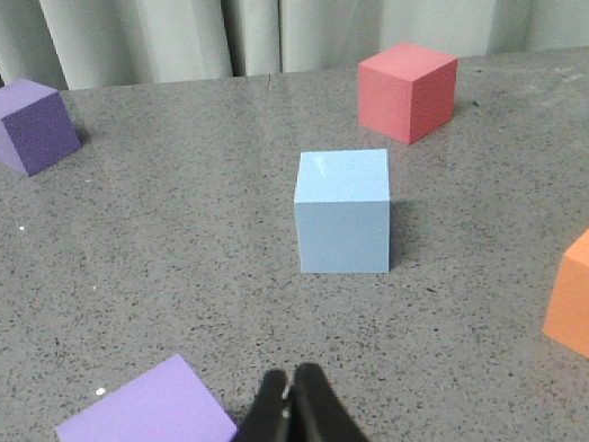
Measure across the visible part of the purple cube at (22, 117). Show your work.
Real size ≈ 8.1 cm
Endpoints: (8, 86), (44, 167)
Size in the image = sqrt((44 - 8)^2 + (167 - 86)^2) = 89 px
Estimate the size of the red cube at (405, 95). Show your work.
Real size ≈ 9.1 cm
Endpoints: (403, 141), (409, 44)
Size in the image = sqrt((409 - 403)^2 + (141 - 44)^2) = 97 px
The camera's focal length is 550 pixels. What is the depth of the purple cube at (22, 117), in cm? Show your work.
Distance = focal length * real size / size in the image = 550 * 8.1 / 89 = 50.1 cm
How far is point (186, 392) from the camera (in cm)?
24.6
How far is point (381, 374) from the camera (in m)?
0.316
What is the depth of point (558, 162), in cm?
45.2
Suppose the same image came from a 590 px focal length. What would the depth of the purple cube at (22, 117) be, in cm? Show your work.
Distance = focal length * real size / size in the image = 590 * 8.1 / 89 = 53.7 cm
